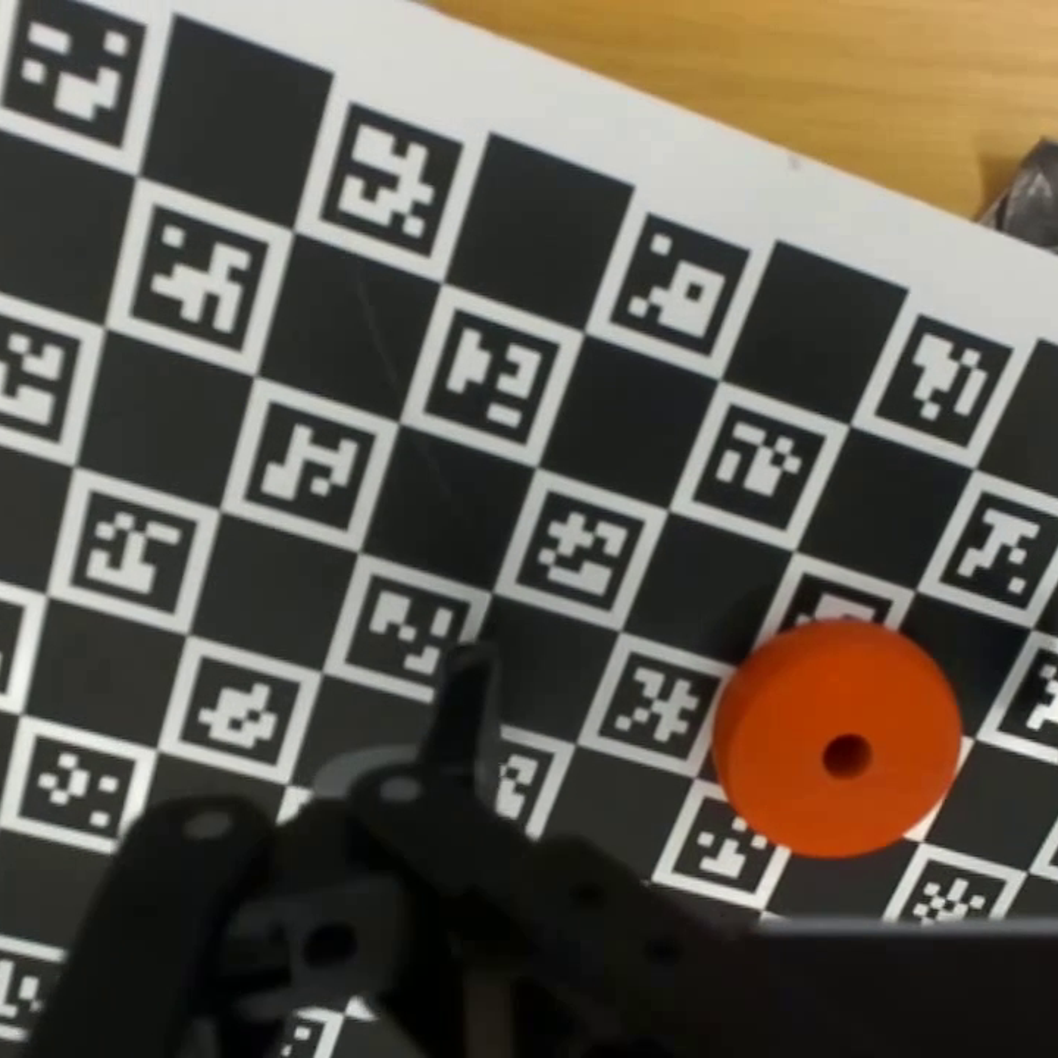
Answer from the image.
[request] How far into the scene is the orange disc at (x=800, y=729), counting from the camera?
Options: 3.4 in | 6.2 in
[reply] 6.2 in
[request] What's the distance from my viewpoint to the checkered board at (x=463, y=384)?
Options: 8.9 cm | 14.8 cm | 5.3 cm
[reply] 14.8 cm
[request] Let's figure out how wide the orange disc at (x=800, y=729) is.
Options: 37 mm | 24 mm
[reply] 37 mm
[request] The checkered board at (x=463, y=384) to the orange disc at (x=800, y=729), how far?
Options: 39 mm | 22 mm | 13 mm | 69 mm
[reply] 69 mm
